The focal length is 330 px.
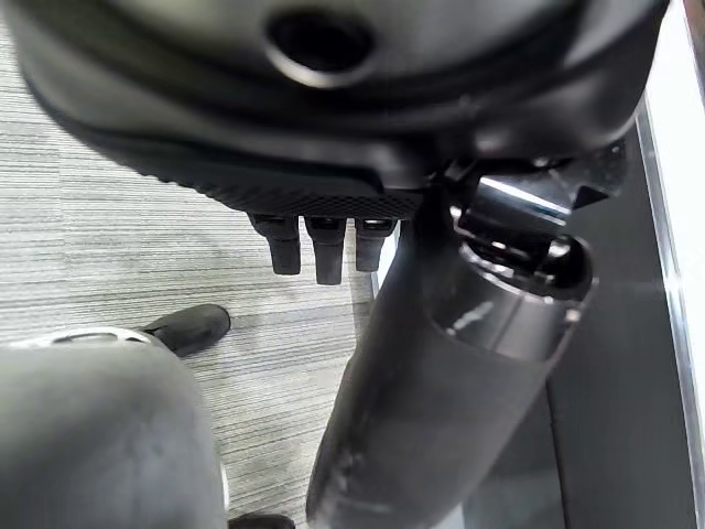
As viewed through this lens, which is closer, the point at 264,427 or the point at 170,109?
the point at 170,109

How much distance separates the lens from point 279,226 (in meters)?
0.123

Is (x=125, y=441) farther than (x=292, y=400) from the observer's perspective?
No

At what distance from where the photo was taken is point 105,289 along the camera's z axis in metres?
0.509

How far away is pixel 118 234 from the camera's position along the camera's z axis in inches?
20.47

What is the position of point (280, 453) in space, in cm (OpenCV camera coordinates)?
(-15.6, 31.1, 59.6)

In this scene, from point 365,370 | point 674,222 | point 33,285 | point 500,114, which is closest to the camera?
point 500,114

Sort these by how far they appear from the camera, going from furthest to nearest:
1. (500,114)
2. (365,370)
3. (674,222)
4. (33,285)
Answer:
1. (33,285)
2. (674,222)
3. (365,370)
4. (500,114)

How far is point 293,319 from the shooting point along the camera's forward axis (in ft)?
2.034

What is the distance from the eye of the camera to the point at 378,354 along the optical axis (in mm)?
74

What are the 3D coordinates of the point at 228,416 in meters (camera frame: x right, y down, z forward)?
(-0.235, 0.232, 0.565)

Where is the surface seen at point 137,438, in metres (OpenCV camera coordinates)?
(-0.060, 0.042, 0.087)

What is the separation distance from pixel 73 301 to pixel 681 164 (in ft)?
2.323

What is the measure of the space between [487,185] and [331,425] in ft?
0.252

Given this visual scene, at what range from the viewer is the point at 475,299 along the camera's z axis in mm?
58

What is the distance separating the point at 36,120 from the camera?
48.9cm

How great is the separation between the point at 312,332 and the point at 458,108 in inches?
24.13

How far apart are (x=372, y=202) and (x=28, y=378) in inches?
3.75

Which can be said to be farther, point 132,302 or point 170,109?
point 132,302

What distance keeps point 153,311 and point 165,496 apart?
1.722 feet

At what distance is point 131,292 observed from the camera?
52.1 cm

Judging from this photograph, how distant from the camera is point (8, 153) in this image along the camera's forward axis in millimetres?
473

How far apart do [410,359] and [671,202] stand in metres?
0.267
